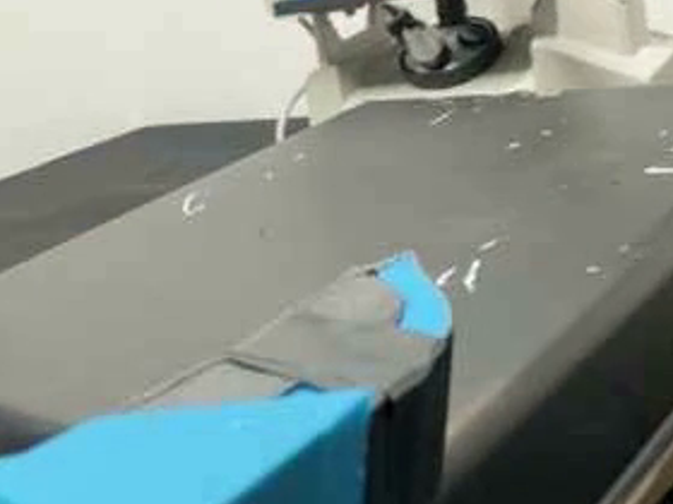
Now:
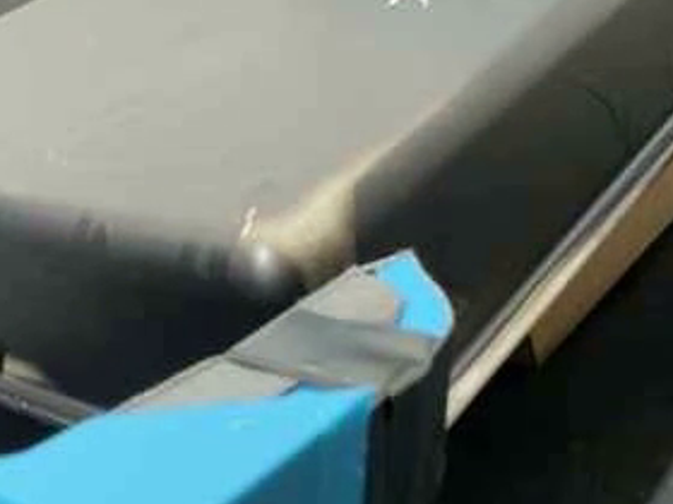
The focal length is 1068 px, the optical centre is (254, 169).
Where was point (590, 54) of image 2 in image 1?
[611, 351]
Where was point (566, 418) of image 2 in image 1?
out of view
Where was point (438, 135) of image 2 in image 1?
[489, 424]
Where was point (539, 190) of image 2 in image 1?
[569, 473]
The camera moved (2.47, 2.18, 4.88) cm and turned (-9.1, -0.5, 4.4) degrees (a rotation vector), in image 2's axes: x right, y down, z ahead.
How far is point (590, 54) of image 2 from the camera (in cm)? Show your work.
Match in image 1: (611, 351)
Lens distortion: small
With the camera's turn undone = (611, 351) rotated by (9.1, 0.5, -4.4) degrees = (623, 152)
Shift in y = 152 - 54 = 98 px
Pixels from centre = 152 - 169 = -17 px
Depth = (focal length * move down - pixels from centre * move ahead) / shift = (1068 * 2.18 - (-17) * 4.88) / 98 = (2328.24 - (-82.96)) / 98 = 2411.2 / 98 = 24.6 cm
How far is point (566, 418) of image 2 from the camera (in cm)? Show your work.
Match in image 1: out of view, so can't triangulate
Depth ≈ 29.1 cm
